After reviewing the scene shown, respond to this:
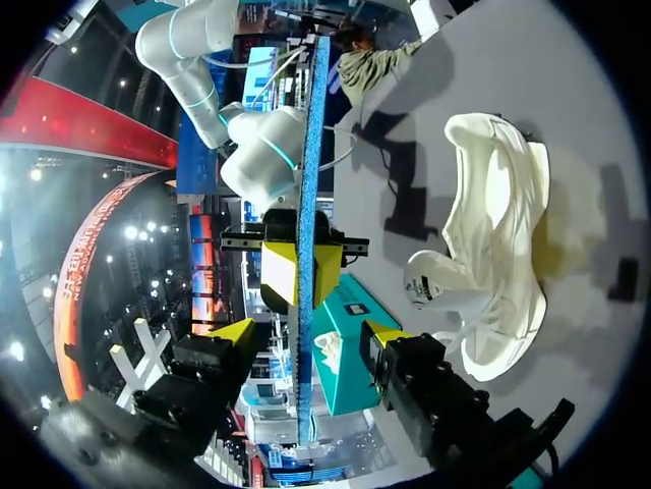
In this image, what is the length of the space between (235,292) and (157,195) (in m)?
3.614

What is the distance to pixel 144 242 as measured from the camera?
4.169m

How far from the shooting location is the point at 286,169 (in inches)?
12.62

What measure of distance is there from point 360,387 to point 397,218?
0.417 meters

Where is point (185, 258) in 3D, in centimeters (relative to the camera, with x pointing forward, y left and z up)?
(550.0, 390.9, -42.4)

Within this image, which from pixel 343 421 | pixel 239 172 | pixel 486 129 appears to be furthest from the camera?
pixel 343 421

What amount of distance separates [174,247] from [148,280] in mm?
1407

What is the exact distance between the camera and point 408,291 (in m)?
0.149

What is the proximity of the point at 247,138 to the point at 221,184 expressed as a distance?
215.4 cm

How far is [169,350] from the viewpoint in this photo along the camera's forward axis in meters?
4.616

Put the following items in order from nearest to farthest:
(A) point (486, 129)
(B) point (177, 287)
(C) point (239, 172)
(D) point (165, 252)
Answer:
(A) point (486, 129) < (C) point (239, 172) < (D) point (165, 252) < (B) point (177, 287)

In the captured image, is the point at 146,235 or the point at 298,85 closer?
the point at 298,85

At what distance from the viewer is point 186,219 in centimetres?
532.4

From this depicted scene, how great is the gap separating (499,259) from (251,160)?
1.086ft

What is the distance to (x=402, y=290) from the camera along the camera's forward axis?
43.5 centimetres

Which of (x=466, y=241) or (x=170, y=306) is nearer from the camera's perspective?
(x=466, y=241)

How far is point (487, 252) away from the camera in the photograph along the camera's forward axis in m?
0.192

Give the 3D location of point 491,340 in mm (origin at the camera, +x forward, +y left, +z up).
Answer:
(144, -171, -96)

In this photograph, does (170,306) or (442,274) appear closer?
(442,274)

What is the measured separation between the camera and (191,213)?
17.459 feet

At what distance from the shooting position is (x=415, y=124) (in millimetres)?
352

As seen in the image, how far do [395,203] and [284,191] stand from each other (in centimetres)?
26.4

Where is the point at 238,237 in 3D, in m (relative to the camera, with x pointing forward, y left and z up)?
(0.186, 0.072, 0.005)
